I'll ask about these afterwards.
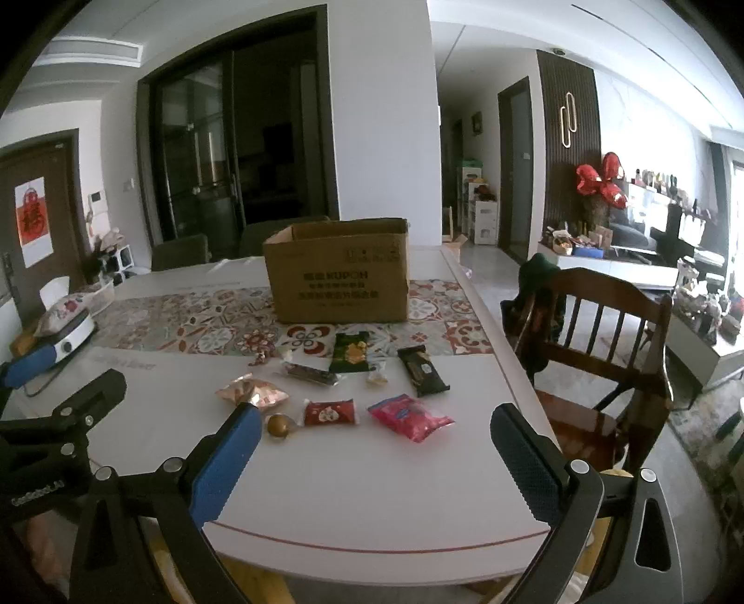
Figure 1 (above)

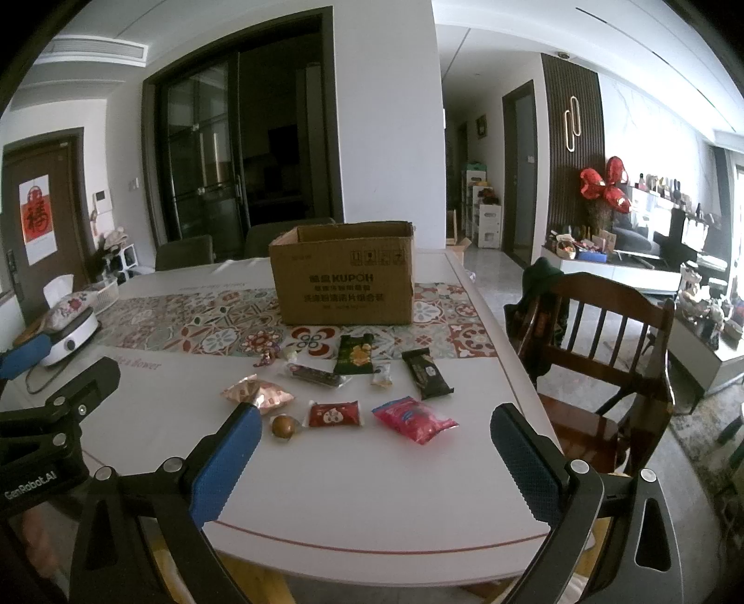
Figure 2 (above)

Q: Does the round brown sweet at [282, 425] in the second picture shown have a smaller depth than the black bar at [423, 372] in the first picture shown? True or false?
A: True.
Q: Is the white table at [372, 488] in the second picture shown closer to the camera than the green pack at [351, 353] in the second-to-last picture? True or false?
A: True.
